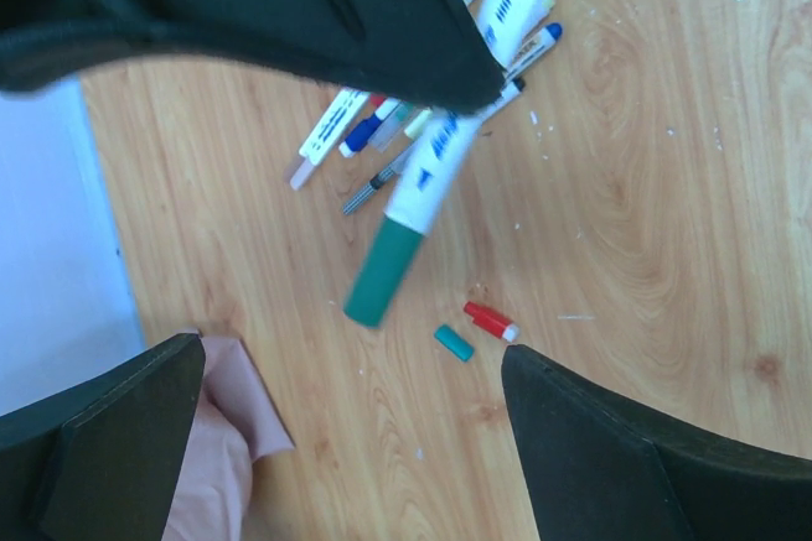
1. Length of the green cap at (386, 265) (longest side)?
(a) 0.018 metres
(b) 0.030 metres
(b)
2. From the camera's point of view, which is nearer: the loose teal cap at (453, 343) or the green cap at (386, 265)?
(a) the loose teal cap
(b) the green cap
(b)
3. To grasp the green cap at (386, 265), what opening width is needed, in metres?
0.012 metres
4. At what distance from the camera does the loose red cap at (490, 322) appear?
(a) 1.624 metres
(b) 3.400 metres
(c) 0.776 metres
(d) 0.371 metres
(d)
